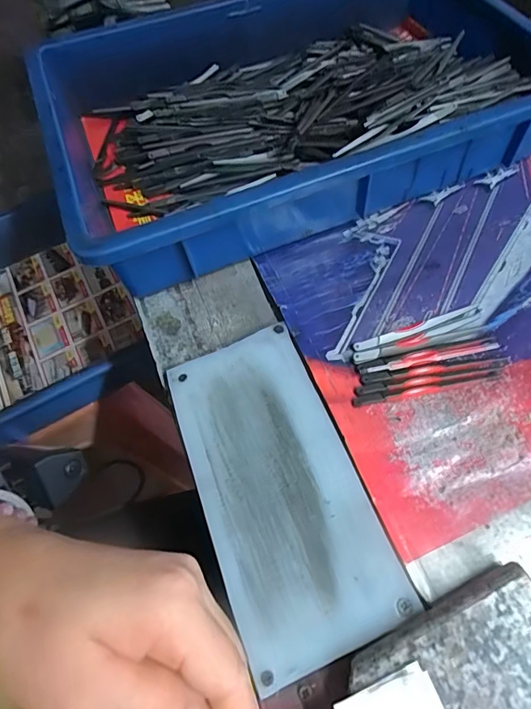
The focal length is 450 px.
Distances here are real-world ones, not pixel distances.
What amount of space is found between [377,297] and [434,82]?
209mm

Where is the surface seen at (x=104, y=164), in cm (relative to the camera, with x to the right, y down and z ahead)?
(-15.5, -18.6, 44.1)

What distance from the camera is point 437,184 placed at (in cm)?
37.8

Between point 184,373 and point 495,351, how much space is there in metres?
0.22

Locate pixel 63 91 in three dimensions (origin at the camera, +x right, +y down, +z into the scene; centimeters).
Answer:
(-20.5, -26.9, 46.2)

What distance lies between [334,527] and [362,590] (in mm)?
34

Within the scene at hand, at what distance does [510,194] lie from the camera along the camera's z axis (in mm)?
385

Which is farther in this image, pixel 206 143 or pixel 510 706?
pixel 206 143

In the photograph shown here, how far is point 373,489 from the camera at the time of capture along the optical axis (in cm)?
27.6

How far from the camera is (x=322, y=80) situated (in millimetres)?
436

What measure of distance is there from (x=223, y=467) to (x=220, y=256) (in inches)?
6.66

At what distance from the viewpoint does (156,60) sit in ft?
1.54

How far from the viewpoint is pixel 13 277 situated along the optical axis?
638 millimetres

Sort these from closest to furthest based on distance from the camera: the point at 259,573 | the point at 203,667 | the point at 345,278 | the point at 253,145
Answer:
the point at 203,667
the point at 259,573
the point at 345,278
the point at 253,145

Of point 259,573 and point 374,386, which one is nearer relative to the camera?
point 259,573

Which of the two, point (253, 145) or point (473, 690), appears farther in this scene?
point (253, 145)

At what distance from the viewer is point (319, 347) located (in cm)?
32.6

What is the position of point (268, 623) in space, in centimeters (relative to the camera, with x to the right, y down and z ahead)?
(0.2, 14.2, 24.7)

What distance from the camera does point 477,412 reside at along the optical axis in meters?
0.29

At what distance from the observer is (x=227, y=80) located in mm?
455

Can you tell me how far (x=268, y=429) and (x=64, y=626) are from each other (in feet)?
0.50

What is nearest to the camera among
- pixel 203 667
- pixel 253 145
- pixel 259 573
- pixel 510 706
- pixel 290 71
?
pixel 203 667

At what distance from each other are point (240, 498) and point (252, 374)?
8.2 centimetres
